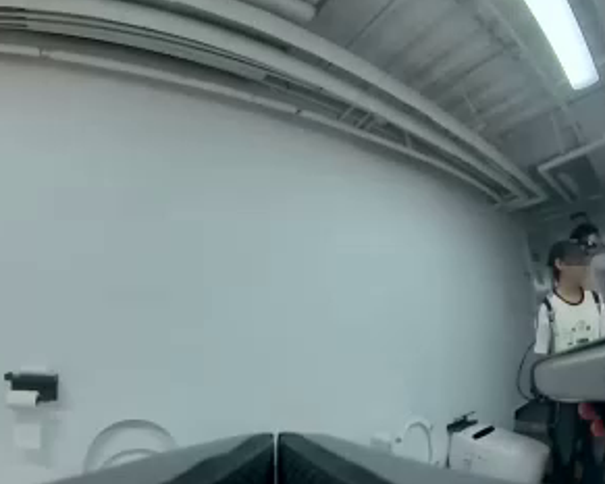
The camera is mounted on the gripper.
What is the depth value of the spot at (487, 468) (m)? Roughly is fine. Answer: 1.46 m
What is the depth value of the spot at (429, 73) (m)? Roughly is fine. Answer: 1.94 m
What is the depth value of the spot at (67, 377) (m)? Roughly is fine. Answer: 0.85 m
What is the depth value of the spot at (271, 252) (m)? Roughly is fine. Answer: 1.46 m
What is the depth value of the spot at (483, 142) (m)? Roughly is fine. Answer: 2.14 m
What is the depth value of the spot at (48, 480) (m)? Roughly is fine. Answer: 0.68 m
